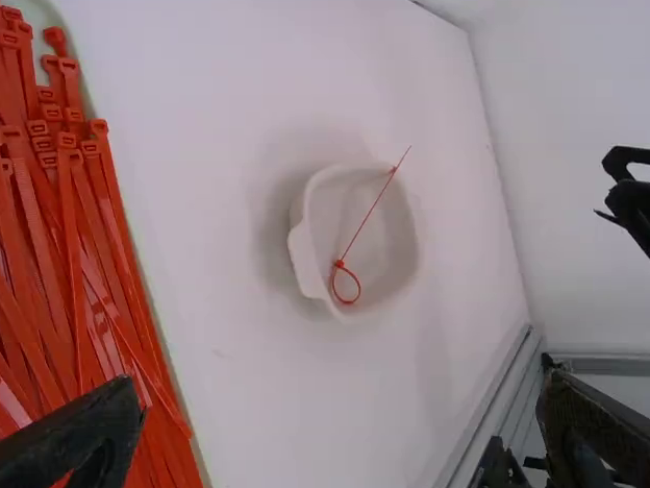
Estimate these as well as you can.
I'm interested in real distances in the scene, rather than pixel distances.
Determine the distance from the spot at column 604, row 24 to the spot at column 249, row 443. Tell me briefly. Answer: About 36.9 in apart.
Determine the distance from the spot at column 358, row 69 to the spot at column 365, row 261. Tell me briefly. Answer: About 9.6 in apart.
Determine the distance from the spot at column 625, row 318 to the spot at column 200, row 149. Tell me briefly. Answer: About 36.8 in apart.
What distance is the spot at column 249, row 443 from the camera at? Tell me briefly. Answer: About 12.1 in from the camera.
What's the camera depth reading for the spot at column 200, row 149? Answer in a sentence. Answer: The spot at column 200, row 149 sits about 12.3 in away.
distance from camera to the spot at column 92, row 19? Answer in a sentence. Answer: I'd estimate 10.4 in.
What distance is the spot at column 358, row 69 from the camera at? Tell me briefly. Answer: Somewhere near 20.0 in.
Which is the closer of the two, the spot at column 604, row 24 or the spot at column 365, row 261? Answer in a sentence. Answer: The closer one is the spot at column 365, row 261.
